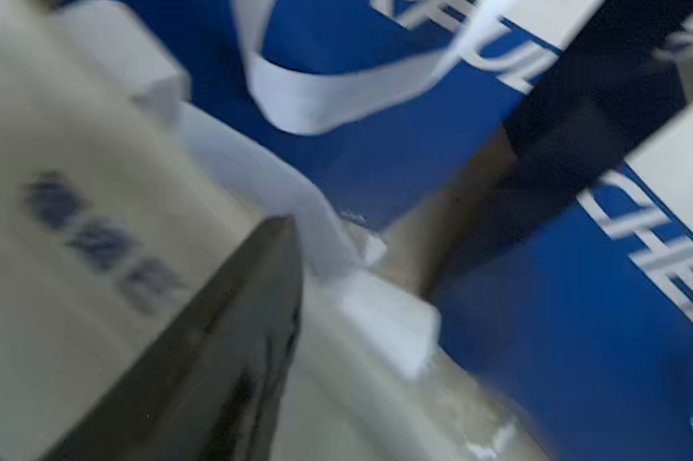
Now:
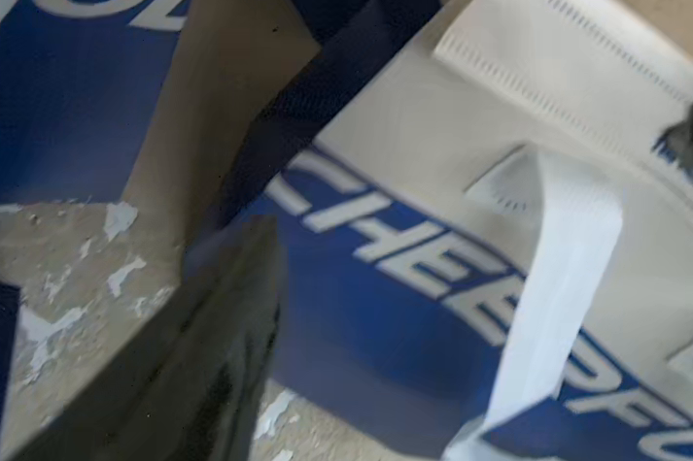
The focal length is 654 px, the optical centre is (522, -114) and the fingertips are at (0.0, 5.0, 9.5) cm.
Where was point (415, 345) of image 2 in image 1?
[655, 345]
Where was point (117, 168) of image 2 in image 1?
[413, 196]
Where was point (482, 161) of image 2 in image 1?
out of view
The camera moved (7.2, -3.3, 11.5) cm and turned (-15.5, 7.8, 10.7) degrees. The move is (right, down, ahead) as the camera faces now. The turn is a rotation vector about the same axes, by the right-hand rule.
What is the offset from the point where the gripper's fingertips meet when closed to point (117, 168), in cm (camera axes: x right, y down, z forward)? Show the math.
Same point in image 1: (413, 196)
Lens distortion: small
Without the rotation = (413, 196) rotated by (15.5, -7.8, -10.7) degrees = (374, 27)
Shift in x = 374 - 117 = 257 px
Pixels from centre = 374 - 522 = -148 px
Depth = (focal length · move right - pixels from centre · move ahead) / shift = (654 · 7.2 - (-148) · 11.5) / 257 = (4708.8 - (-1702)) / 257 = 6410.8 / 257 = 24.9 cm
Right of the camera ≈ -15.5 cm
Down from the camera ≈ 10.1 cm
Offset = (right, down, depth) - fingertips = (-15.5, 10.1, 24.9) - (0.0, 5.0, 9.5) = (-15.5, 5.1, 15.4) cm
Would closing now pinch that exact spot? no
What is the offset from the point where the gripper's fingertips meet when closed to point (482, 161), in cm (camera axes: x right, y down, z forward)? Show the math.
Same point in image 1: out of view, so can't triangulate
Estimated depth ≈ 18.1 cm
Right of the camera ≈ -1.1 cm
Down from the camera ≈ 7.2 cm
Offset = (right, down, depth) - fingertips = (-1.1, 7.2, 18.1) - (0.0, 5.0, 9.5) = (-1.1, 2.2, 8.6) cm
Would closing now pinch that exact spot? no
